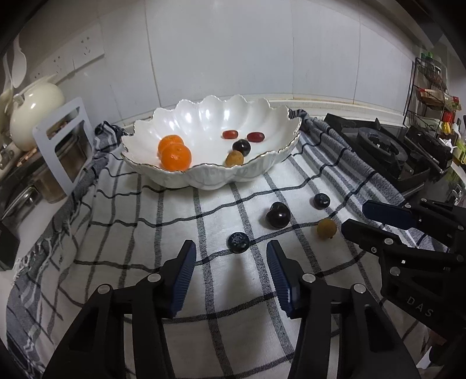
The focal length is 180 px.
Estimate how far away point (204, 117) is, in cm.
36.0
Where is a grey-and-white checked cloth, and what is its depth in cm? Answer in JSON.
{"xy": [120, 225], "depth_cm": 20.5}
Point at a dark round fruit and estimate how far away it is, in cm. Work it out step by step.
Pixel: (238, 241)
Opposite edges: (227, 242), (249, 242)
Span in the image = 249 - 227 = 22 px
Real span ≈ 2.2 cm
Depth = focal length · real span / span in the image = 180 · 2.2 / 22 = 18.0 cm
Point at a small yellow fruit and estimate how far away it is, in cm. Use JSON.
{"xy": [326, 226], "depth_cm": 17.0}
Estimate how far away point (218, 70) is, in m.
0.33
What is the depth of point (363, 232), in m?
0.11
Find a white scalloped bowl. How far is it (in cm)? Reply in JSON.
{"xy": [201, 123], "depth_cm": 35.7}
